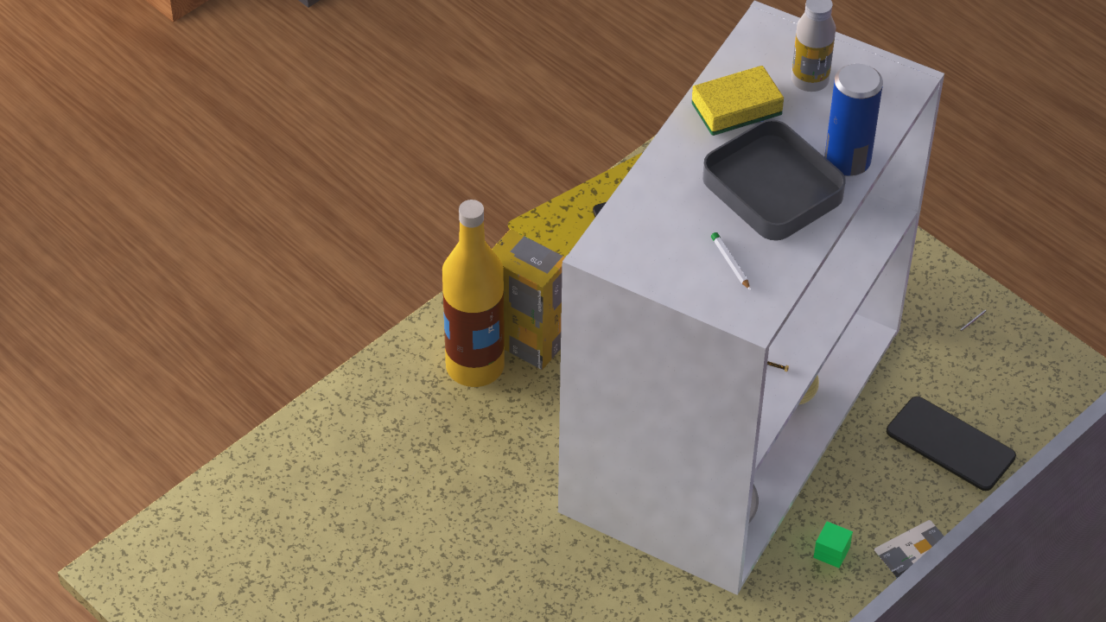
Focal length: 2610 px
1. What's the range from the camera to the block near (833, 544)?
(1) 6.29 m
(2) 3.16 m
2
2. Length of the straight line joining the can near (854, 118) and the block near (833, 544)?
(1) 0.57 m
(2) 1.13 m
1
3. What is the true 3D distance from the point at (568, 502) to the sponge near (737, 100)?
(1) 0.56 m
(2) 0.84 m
1
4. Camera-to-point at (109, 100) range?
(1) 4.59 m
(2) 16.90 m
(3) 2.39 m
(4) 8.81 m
1
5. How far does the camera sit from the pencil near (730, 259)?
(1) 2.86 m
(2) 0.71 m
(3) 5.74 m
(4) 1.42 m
1
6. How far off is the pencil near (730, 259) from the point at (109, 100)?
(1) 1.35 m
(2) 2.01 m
2
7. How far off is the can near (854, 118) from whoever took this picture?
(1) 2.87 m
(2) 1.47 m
1
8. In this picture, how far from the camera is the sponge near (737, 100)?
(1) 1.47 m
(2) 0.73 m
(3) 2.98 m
3
